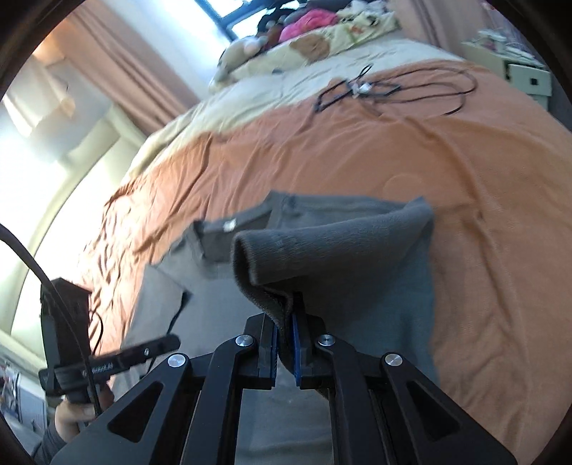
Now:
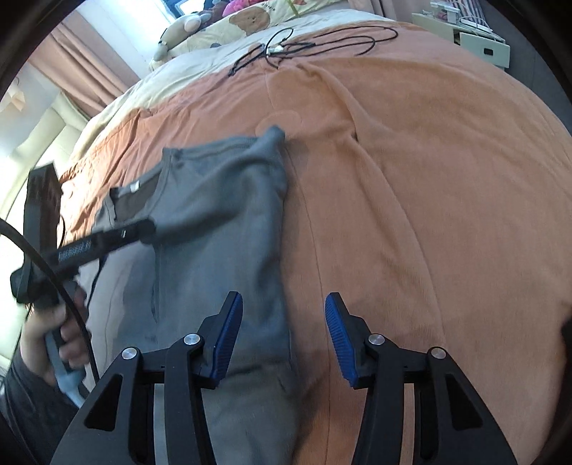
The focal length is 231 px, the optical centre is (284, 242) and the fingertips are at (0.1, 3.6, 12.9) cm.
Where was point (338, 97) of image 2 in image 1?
[461, 168]
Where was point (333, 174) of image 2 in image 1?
[461, 252]
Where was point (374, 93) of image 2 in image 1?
[487, 167]
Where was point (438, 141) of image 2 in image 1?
[531, 219]
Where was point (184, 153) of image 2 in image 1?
[298, 201]
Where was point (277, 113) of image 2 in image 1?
[401, 176]
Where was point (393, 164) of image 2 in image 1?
[507, 246]
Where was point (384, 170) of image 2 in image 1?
[502, 254]
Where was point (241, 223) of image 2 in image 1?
[390, 292]
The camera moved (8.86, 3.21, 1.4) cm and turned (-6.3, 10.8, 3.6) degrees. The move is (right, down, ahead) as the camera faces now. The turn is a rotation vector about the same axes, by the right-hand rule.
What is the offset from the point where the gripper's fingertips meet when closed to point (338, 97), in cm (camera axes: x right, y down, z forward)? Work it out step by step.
Same point in image 1: (461, 168)
Lens distortion: too large to triangulate
Depth ≈ 19.2 cm
Right of the camera ≈ 5.4 cm
Down from the camera ≈ -14.5 cm
Offset = (right, down, depth) - fingertips = (5.4, -14.5, 19.2) - (0.1, 3.6, 12.9) = (5.3, -18.1, 6.3) cm
Between the fingers? no
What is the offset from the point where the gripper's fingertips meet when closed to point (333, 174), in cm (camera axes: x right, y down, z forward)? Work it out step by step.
Same point in image 1: (461, 252)
Lens distortion: too large to triangulate
Depth ≈ 16.4 cm
Right of the camera ≈ 3.7 cm
Down from the camera ≈ -5.1 cm
Offset = (right, down, depth) - fingertips = (3.7, -5.1, 16.4) - (0.1, 3.6, 12.9) = (3.6, -8.7, 3.5) cm
Between the fingers? no
